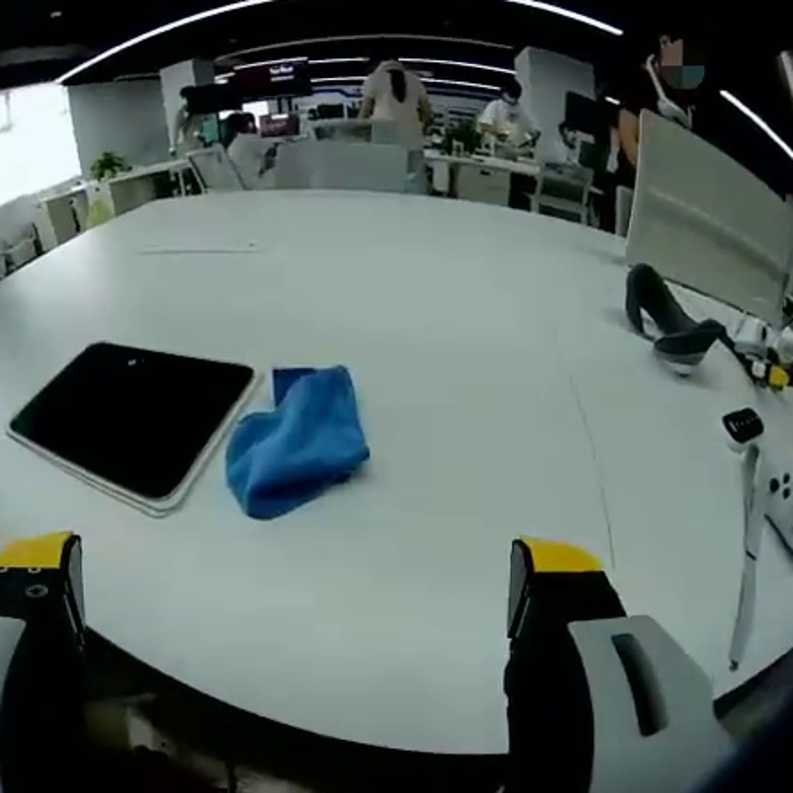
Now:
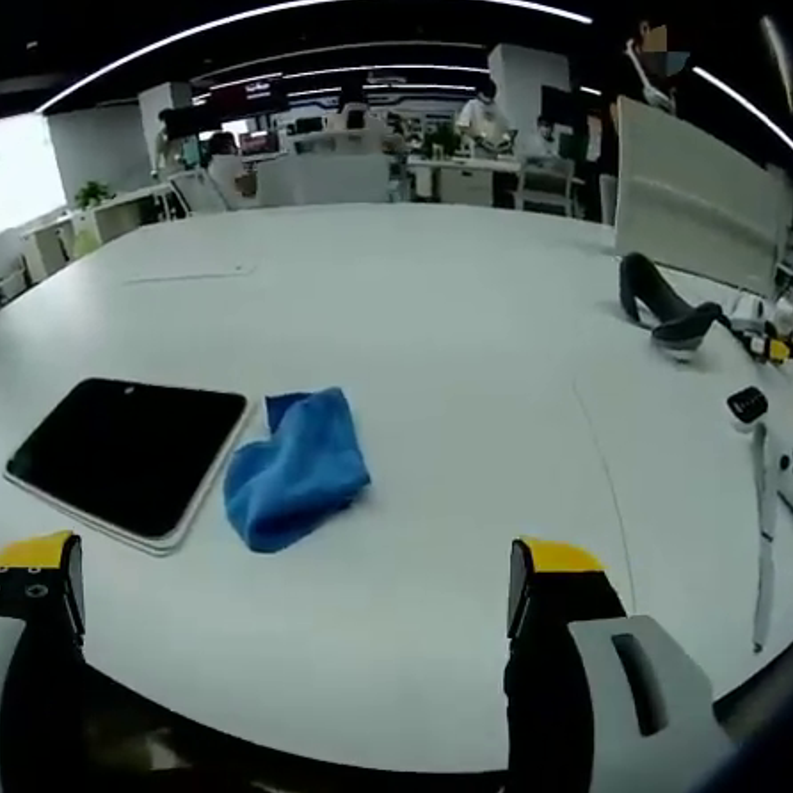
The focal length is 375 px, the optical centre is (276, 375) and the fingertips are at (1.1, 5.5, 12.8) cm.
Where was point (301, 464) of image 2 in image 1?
[302, 436]
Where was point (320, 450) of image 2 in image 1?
[322, 424]
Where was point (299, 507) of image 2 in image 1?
[298, 477]
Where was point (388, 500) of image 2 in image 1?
[387, 476]
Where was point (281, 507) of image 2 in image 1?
[281, 476]
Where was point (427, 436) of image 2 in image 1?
[427, 419]
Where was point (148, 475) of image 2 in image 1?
[151, 438]
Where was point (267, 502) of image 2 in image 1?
[267, 470]
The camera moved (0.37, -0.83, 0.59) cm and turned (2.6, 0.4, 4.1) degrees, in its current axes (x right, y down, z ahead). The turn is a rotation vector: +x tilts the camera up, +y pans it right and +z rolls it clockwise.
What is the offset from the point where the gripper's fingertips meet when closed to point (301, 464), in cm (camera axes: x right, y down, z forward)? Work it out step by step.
In image 1: (302, 436)
Lens distortion: too large to triangulate
Depth by eye ≈ 24.1 cm
Right of the camera ≈ 1.6 cm
Down from the camera ≈ 5.9 cm
Offset = (right, down, depth) − fingertips = (1.6, 5.9, 24.1) − (1.1, 5.5, 12.8) = (0.5, 0.4, 11.3) cm
Would closing now pinch that exact spot? no
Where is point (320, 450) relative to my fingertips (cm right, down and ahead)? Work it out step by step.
In image 1: (322, 424)
Lens distortion: too large to triangulate
Depth by eye ≈ 25.5 cm
Right of the camera = (x − centre x) × depth ÷ focal length = (320 − 276) × 25.5 ÷ 375 = 3.0 cm
Down from the camera = (y − centre y) × depth ÷ focal length = (450 − 375) × 25.5 ÷ 375 = 5.1 cm
Offset = (right, down, depth) − fingertips = (3.0, 5.1, 25.5) − (1.1, 5.5, 12.8) = (1.9, -0.4, 12.7) cm
Would closing now pinch that exact spot? no
